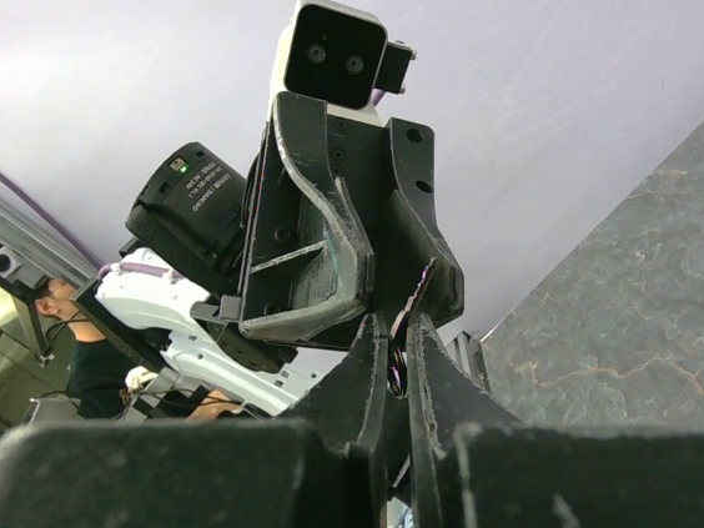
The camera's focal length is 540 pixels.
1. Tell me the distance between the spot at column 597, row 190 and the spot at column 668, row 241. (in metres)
approx 0.223 meters
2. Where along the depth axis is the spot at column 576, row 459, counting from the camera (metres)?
It's about 0.031 meters away.
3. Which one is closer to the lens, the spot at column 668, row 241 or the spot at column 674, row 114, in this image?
The spot at column 668, row 241, it seems.
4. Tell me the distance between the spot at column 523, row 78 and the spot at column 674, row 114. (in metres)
About 0.211 meters, straight-line.
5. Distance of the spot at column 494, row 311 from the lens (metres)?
Maybe 0.792 meters.
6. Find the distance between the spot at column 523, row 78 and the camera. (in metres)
About 0.681 meters.
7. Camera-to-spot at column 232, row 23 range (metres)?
Its depth is about 0.695 meters.
